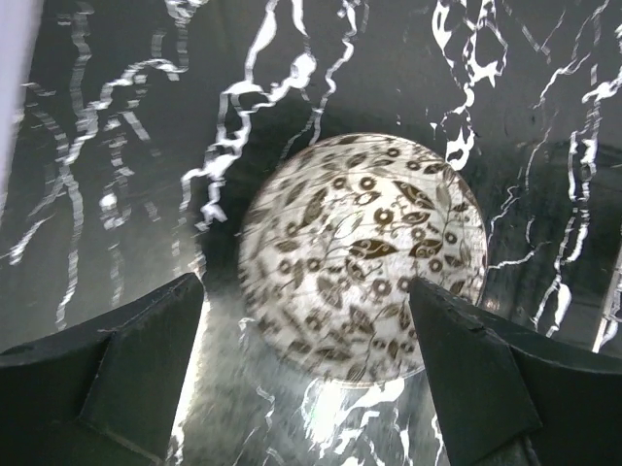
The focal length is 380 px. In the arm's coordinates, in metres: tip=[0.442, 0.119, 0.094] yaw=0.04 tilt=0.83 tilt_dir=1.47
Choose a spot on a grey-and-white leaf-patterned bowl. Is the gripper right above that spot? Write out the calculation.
Grey-and-white leaf-patterned bowl: at (365, 213)
Going straight down, the gripper lands at: (292, 266)
Gap right in the picture ≈ 0.041 m
Gap up in the picture ≈ 0.030 m
Picture right, in the arm's axes = (cos(yaw), sin(yaw)) = (cos(0.04), sin(0.04)) = (0.999, 0.040)
Picture up, in the arm's axes = (-sin(yaw), cos(yaw)) = (-0.040, 0.999)
Move = gap right × picture right + gap up × picture up = 0.041 × (0.999, 0.040) + 0.030 × (-0.040, 0.999) = (0.040, 0.032) m
Goal = tip + move = (0.442, 0.119) + (0.040, 0.032) = (0.482, 0.151) m
Length of the move = √(0.040² + 0.032²) = 0.051 m
Lined up (within 0.02 m)? 0.051 ≥ 0.02, so no
